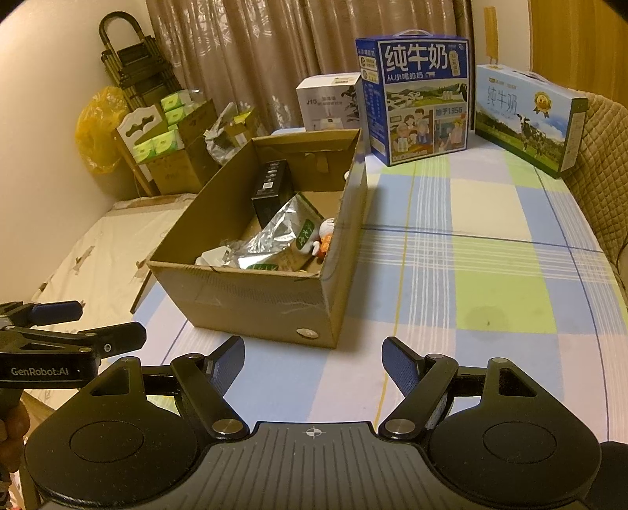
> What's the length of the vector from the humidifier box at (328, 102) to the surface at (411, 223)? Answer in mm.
325 mm
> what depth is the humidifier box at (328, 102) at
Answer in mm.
557 mm
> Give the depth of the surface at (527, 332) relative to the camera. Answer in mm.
292 mm
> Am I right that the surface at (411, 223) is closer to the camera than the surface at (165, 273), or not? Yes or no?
no
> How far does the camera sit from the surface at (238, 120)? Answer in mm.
1189 mm
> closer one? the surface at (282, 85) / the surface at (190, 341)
the surface at (190, 341)
